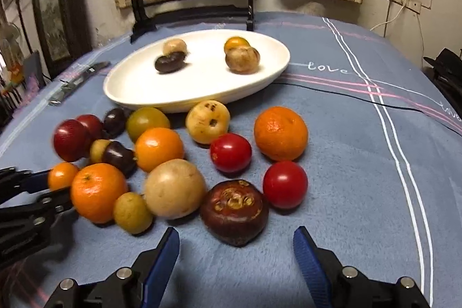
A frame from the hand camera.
Measured in 3D, the distance from the dark red fruit near (285, 180) to the white plate near (133, 84) is 10 inches.
Edge to edge, the dark red fruit near (285, 180) spans 1 inch.
Measured from the camera, the white plate is 10 inches away.
